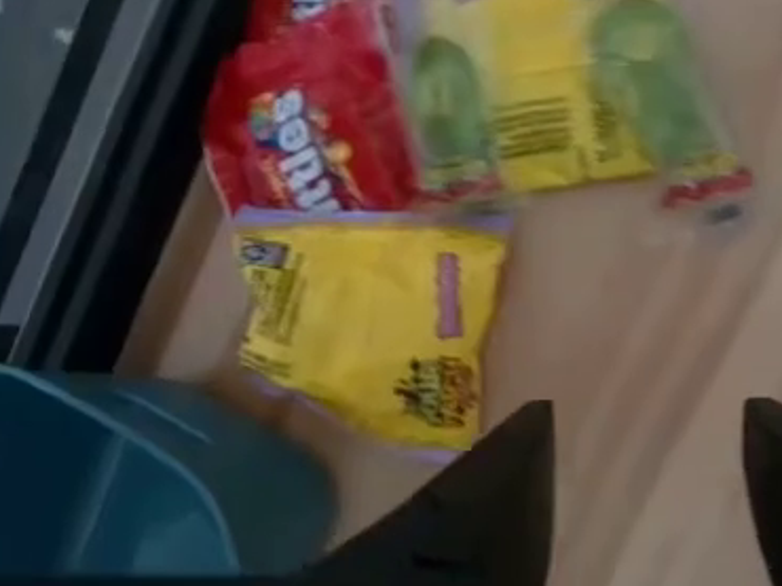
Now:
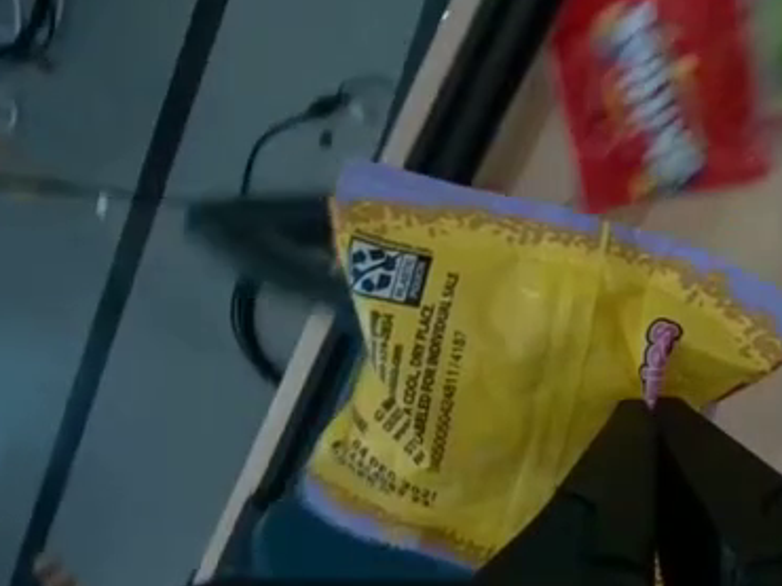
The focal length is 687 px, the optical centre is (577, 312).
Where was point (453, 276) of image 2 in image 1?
moved
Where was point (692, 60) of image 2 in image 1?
[345, 148]
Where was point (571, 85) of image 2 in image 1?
[234, 173]
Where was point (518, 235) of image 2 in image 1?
moved
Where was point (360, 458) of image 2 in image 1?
moved
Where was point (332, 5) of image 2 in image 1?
hidden
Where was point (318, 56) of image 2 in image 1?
hidden
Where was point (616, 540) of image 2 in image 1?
on the gripper
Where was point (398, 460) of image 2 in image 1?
moved
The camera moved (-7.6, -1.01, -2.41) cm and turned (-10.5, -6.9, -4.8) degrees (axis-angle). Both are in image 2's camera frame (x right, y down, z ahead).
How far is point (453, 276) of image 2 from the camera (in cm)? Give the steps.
Match in image 1: it moved, so can't triangulate
Depth ≈ 10.4 cm
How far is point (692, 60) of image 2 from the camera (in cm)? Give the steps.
Match in image 1: (345, 148)
Lens distortion: small
With the camera's turn undone = (345, 148) rotated by (10.5, 6.9, 4.8) degrees = (442, -1)
Parallax in x = 442 - 692 = -250 px
Pixels from centre = 442 - 577 = -135 px
Depth = (focal length × move right - pixels from centre × move ahead) / parallax = (687 × (-7.6) - (-135) × (-2.41)) / (-250) = (-5221.2 - 325.35) / (-250) = -5546.55 / (-250) = 22.2 cm
